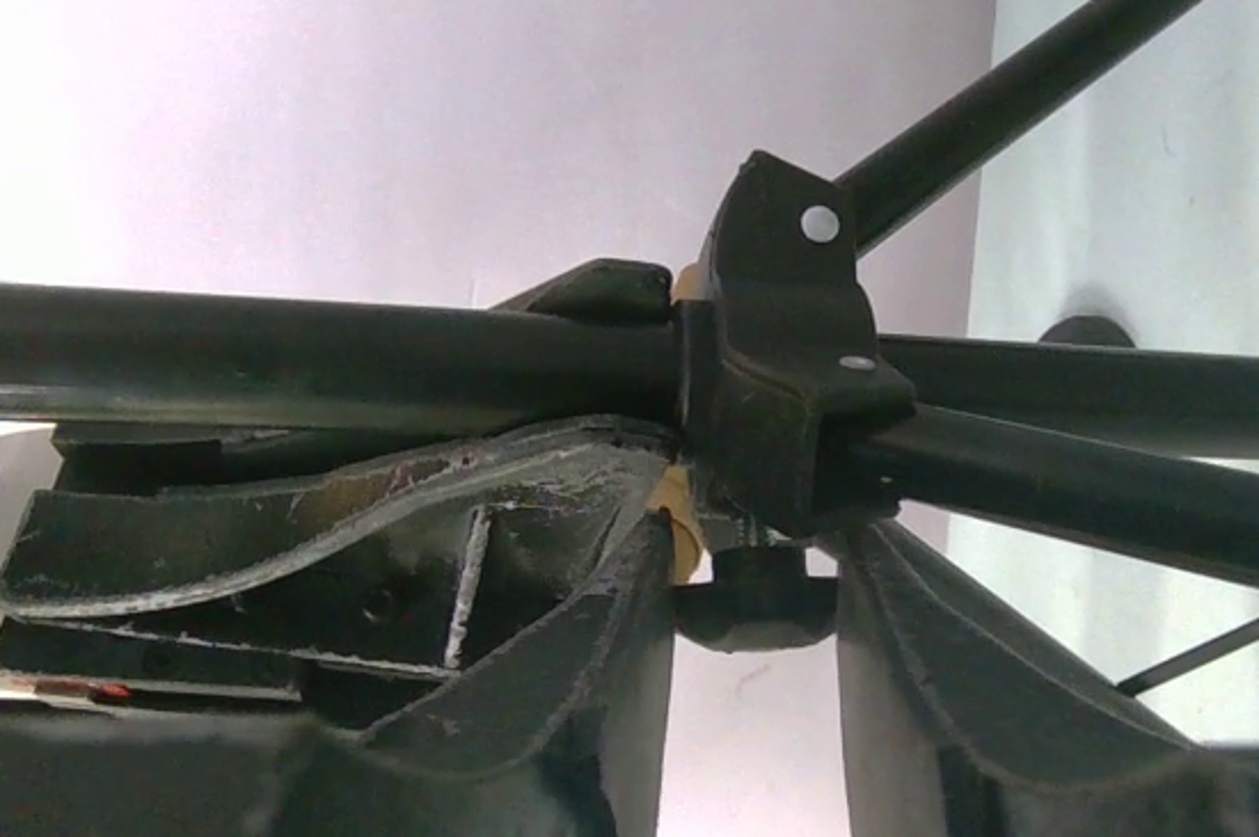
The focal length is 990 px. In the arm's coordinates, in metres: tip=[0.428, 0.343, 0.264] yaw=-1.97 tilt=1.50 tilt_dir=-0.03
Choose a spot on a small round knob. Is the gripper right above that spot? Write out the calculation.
Small round knob: pixel (751, 611)
Spot straight below the gripper: (758, 532)
Gap right in the image: about 0.002 m
Gap up in the image: about -0.012 m
Image right, in the arm's axes = (cos(yaw), sin(yaw)) = (cos(-1.97), sin(-1.97)) = (-0.389, -0.921)
Image up, in the arm's axes = (-sin(yaw), cos(yaw)) = (0.921, -0.389)
Move = gap right * image right + gap up * image up = 0.002 * (-0.389, -0.921) + (-0.012) * (0.921, -0.389) = (-0.012, 0.003) m
Goal = tip + move = (0.428, 0.343) + (-0.012, 0.003) = (0.416, 0.346) m
Length of the move = sqrt((-0.012)^2 + 0.003^2) = 0.012 m
Lined up (within 0.02 m)? 0.012 < 0.02, so yes
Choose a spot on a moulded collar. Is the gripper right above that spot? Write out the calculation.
Moulded collar: pixel (786, 341)
Spot straight below the gripper: (758, 532)
Gap right in the image: about 0.021 m
Gap up in the image: about 0.023 m
Image right, in the arm's axes = (cos(yaw), sin(yaw)) = (cos(-1.97), sin(-1.97)) = (-0.389, -0.921)
Image up, in the arm's axes = (-sin(yaw), cos(yaw)) = (0.921, -0.389)
Move = gap right * image right + gap up * image up = 0.021 * (-0.389, -0.921) + 0.023 * (0.921, -0.389) = (0.013, -0.028) m
Goal = tip + move = (0.428, 0.343) + (0.013, -0.028) = (0.441, 0.315) m
Length of the move = sqrt(0.013^2 + (-0.028)^2) = 0.031 m
Lined up (within 0.02 m)? 0.031 >= 0.02, so no
